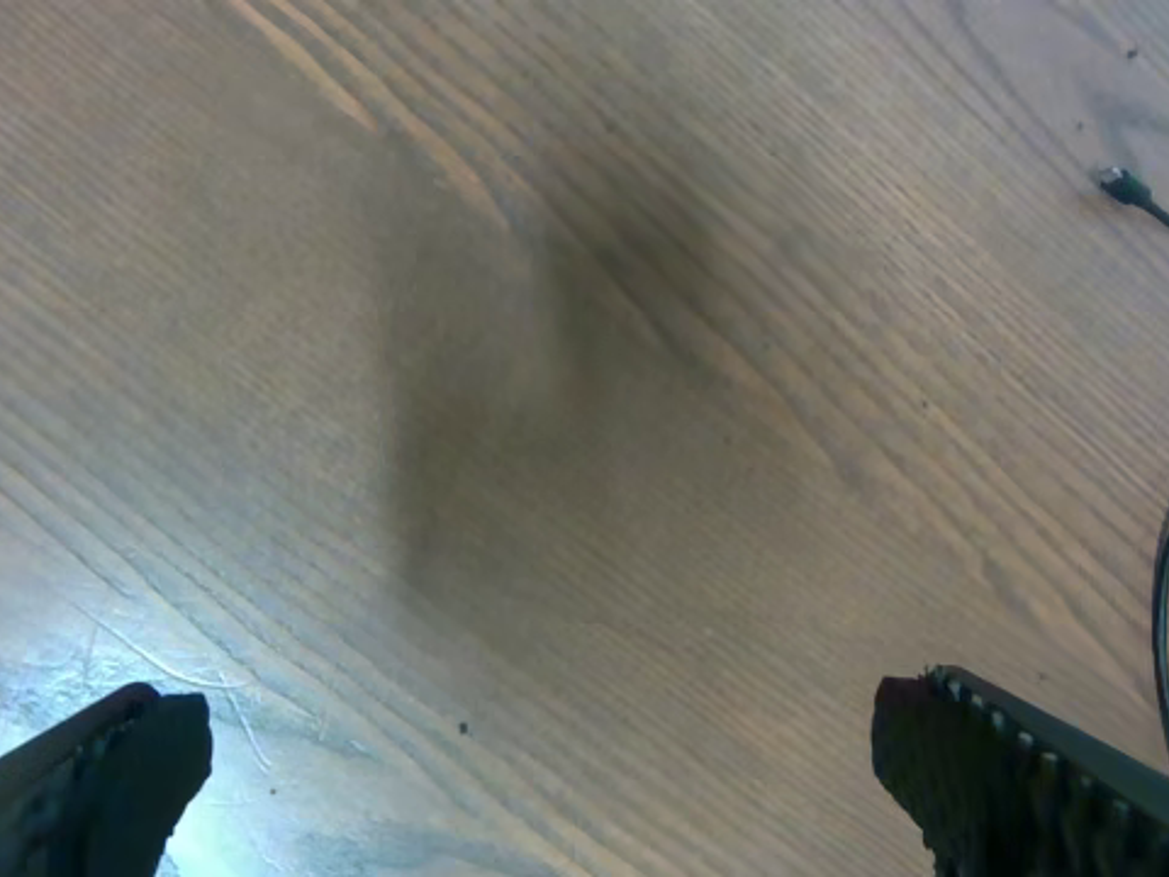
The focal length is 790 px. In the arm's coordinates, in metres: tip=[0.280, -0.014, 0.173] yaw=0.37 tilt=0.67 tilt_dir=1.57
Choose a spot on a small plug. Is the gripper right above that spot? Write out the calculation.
Small plug: pixel (1121, 183)
Where the gripper would land: (387, 623)
Offset right in the image ≈ 0.338 m
Offset up in the image ≈ 0.206 m
Image right, in the arm's axes = (cos(yaw), sin(yaw)) = (cos(0.37), sin(0.37)) = (0.932, 0.362)
Image up, in the arm's axes = (-sin(yaw), cos(yaw)) = (-0.362, 0.932)
Move = offset right × image right + offset up × image up = 0.338 × (0.932, 0.362) + 0.206 × (-0.362, 0.932) = (0.240, 0.314) m
Target = tip + move = (0.280, -0.014) + (0.240, 0.314) = (0.520, 0.300) m
Length of the move = √(0.240² + 0.314²) = 0.395 m
Lined up (within 0.02 m)? 0.395 ≥ 0.02, so no
